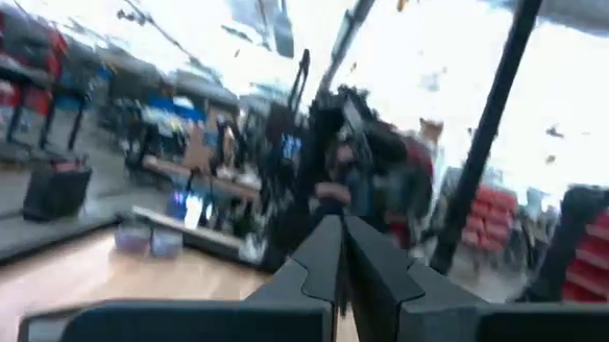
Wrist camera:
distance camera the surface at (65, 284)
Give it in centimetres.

Maybe 49.3 cm.

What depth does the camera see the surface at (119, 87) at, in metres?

Somewhere near 4.476 m.

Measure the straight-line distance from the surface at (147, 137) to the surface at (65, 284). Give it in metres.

4.393 m

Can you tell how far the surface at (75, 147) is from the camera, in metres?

The camera is 4.516 m from the surface at (75, 147).

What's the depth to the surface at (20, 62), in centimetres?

About 406.4 cm.

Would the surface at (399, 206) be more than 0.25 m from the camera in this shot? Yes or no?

yes

